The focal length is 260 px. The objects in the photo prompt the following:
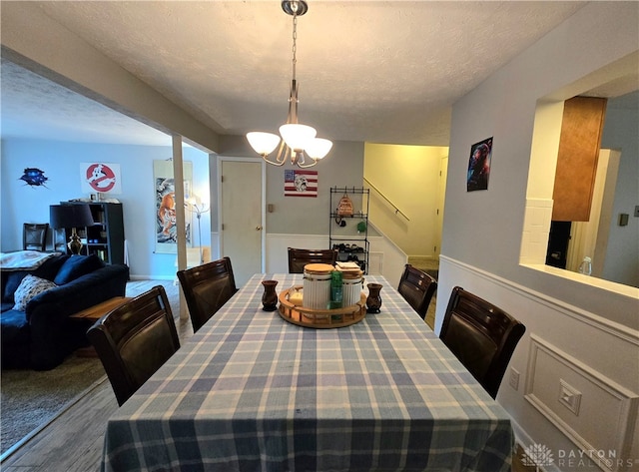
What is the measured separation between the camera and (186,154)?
4340 mm

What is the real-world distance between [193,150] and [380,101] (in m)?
3.42

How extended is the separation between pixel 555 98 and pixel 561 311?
1177 millimetres

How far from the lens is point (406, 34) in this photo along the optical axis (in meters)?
1.43

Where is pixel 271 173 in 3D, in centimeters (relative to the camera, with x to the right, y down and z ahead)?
(-74, -96, 391)

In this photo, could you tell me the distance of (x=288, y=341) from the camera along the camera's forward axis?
1.04 m

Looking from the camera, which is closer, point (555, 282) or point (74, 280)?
point (555, 282)

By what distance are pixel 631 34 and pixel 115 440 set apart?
7.42 ft

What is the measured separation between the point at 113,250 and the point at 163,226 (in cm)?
83

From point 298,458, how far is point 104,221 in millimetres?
4867

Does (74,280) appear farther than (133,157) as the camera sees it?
No

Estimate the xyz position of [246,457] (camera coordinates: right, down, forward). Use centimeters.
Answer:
(-19, 58, 66)

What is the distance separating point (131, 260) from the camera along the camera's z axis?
4473mm

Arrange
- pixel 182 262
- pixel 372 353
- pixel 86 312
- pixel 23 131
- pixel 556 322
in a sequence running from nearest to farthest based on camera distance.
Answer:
pixel 372 353
pixel 556 322
pixel 86 312
pixel 182 262
pixel 23 131

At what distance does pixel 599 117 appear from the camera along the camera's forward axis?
65.3 inches

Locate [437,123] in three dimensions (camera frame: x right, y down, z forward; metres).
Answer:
(1.36, -1.30, 2.94)

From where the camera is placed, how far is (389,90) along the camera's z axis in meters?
2.15

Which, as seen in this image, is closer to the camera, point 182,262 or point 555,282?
point 555,282

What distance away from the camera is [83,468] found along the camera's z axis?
1.30 metres

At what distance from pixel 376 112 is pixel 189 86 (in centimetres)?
178

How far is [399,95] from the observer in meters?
2.24

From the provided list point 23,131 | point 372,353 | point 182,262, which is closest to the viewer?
point 372,353

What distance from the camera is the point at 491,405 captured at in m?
0.71
